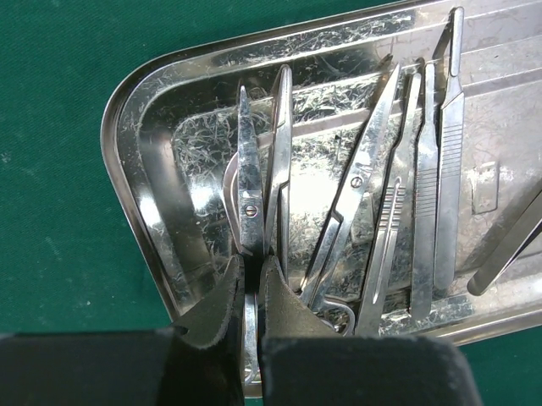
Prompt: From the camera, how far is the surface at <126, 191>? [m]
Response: About 0.131 m.

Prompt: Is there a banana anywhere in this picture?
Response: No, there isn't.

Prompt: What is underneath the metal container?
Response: A green surface.

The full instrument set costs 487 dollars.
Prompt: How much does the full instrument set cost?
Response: The full instrument set costs 487 dollars.

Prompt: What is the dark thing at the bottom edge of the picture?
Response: It is the gripper, with its two fingers pointing up into the view.

